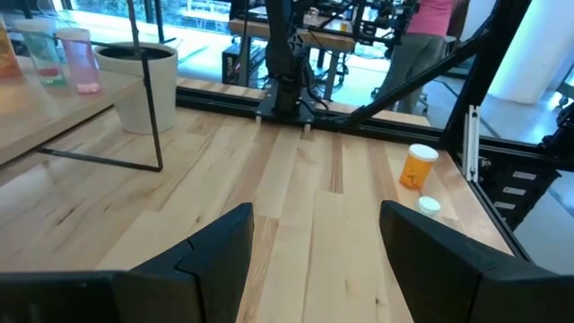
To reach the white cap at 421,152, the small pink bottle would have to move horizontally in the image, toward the right.
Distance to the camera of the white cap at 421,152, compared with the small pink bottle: farther.
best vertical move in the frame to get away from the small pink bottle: down
